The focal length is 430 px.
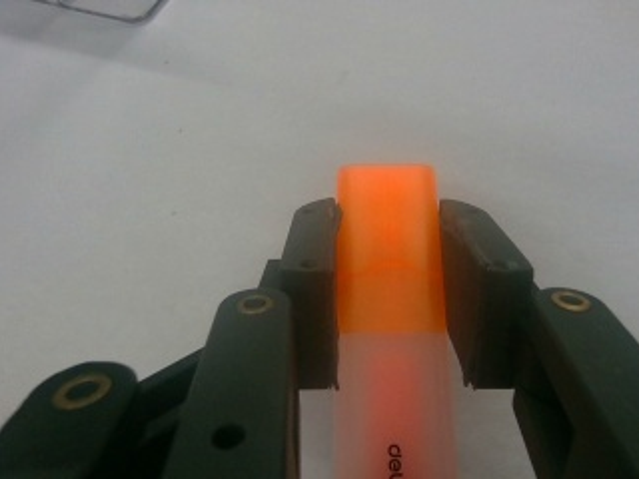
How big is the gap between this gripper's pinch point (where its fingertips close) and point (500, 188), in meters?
0.06

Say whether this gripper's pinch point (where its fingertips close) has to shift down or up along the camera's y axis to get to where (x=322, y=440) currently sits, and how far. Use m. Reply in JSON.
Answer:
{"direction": "down", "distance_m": 0.044}

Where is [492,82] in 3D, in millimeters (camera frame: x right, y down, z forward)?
(67, -61, 163)

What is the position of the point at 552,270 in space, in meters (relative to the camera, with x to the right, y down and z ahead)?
(0.071, 0.009, 0.127)

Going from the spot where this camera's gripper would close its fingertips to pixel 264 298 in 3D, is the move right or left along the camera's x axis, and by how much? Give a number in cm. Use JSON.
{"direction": "left", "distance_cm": 2.8}

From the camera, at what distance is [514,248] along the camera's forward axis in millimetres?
80

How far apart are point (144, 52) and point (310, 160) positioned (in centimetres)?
9.4

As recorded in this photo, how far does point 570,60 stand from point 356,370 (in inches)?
6.10

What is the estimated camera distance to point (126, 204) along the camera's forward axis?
0.506ft

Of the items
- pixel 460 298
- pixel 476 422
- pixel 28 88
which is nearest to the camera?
pixel 460 298

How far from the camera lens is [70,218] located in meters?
0.15

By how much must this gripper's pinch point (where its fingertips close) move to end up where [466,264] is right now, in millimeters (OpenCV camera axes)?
(10, -4, -29)

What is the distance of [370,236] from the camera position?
9.6cm

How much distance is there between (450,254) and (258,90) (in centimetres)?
11.5

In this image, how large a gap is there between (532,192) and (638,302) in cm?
4.6

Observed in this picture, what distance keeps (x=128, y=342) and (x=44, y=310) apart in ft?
0.10

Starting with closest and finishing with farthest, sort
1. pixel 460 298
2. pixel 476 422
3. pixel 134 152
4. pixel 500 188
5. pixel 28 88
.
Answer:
pixel 460 298 → pixel 476 422 → pixel 500 188 → pixel 134 152 → pixel 28 88

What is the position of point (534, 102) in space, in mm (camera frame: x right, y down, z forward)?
(81, -52, 156)

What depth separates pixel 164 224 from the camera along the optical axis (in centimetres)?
14.9

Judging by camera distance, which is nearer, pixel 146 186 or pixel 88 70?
pixel 146 186

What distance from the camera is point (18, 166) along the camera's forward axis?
0.550ft

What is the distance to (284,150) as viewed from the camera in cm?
15.8

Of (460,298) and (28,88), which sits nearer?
(460,298)

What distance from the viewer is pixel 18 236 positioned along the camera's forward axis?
0.15 m

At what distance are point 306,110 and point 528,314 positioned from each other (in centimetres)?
11.9

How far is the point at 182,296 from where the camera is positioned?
137 millimetres

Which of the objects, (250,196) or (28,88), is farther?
(28,88)
